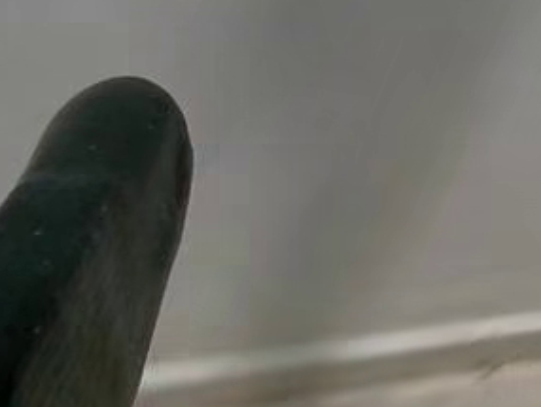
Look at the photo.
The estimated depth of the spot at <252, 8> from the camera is 34.7 cm.
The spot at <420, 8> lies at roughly 35.4 cm from the camera.
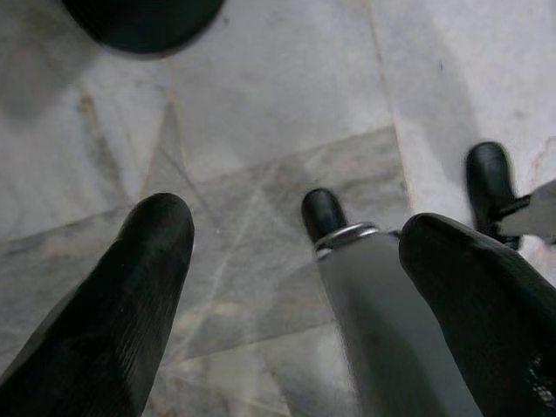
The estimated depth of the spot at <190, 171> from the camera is 61.4 cm.
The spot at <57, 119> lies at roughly 61.6 cm from the camera.
